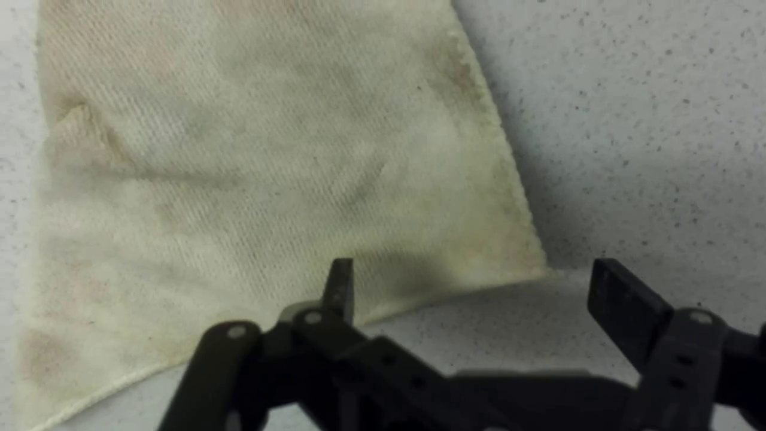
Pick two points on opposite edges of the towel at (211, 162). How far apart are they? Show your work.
Actual size ≈ 20.1 cm
Endpoints: (29, 219), (484, 79)
Size in pixels = √((484 − 29)² + (219 − 79)²) = 476 px
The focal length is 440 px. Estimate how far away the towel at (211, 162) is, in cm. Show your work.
Depth = focal length × actual size / size in pixels = 440 × 20.1 / 476 = 18.6 cm
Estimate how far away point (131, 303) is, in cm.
20.4
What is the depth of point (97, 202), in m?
0.19
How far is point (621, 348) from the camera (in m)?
0.14
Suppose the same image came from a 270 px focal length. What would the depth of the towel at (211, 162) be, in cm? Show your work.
Depth = focal length × actual size / size in pixels = 270 × 20.1 / 476 = 11.4 cm
